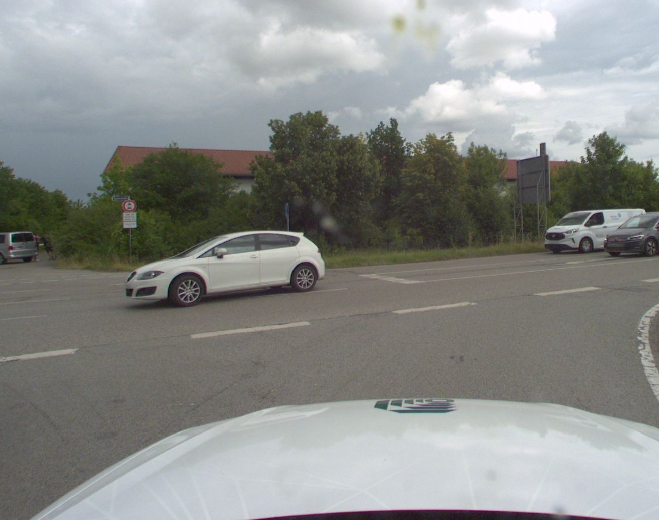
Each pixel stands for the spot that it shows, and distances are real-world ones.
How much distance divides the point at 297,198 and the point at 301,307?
1791 cm

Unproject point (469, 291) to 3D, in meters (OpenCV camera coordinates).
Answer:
(2.87, 0.65, 9.64)

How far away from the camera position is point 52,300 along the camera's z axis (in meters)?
13.0

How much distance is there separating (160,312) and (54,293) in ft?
22.5

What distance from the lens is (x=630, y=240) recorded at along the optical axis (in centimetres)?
1664

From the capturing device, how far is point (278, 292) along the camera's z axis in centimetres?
1172

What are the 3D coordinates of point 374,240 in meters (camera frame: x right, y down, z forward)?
(2.99, -1.20, 30.83)

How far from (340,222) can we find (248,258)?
19.5 meters

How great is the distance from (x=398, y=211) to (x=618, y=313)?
25.4 metres

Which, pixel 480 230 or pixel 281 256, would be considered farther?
pixel 480 230

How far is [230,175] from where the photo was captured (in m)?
41.9

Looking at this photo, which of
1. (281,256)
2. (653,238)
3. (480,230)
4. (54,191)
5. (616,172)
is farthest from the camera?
(54,191)

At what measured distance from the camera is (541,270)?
13334 millimetres

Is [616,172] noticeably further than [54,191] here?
No

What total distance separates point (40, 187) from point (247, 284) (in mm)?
59811

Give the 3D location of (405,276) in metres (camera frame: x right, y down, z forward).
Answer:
(2.23, 0.46, 13.90)

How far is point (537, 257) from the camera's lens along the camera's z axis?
61.5 ft

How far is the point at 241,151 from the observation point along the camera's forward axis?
55306 millimetres

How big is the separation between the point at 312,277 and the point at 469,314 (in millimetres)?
5085

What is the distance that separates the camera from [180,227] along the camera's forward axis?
3178 centimetres

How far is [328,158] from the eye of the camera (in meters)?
26.3

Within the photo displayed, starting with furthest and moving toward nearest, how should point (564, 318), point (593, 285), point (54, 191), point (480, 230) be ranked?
point (54, 191), point (480, 230), point (593, 285), point (564, 318)

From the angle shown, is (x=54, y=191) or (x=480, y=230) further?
(x=54, y=191)
